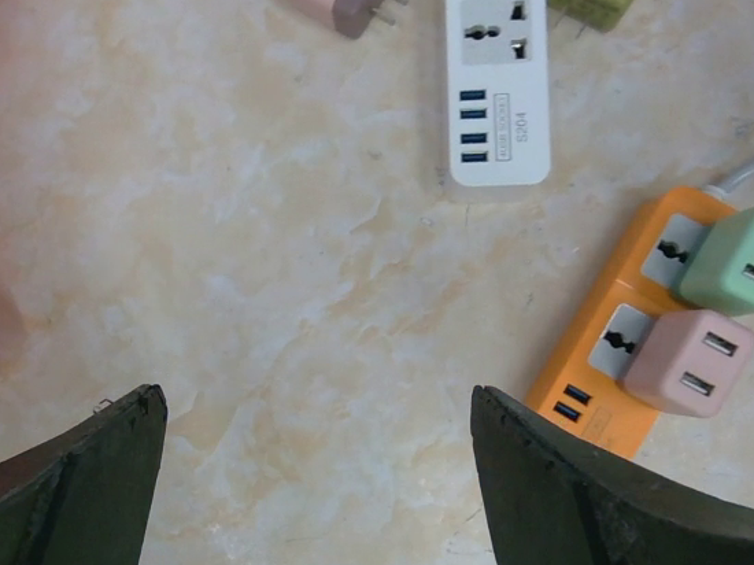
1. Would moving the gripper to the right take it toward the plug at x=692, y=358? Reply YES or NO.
YES
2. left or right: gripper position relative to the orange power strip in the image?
left
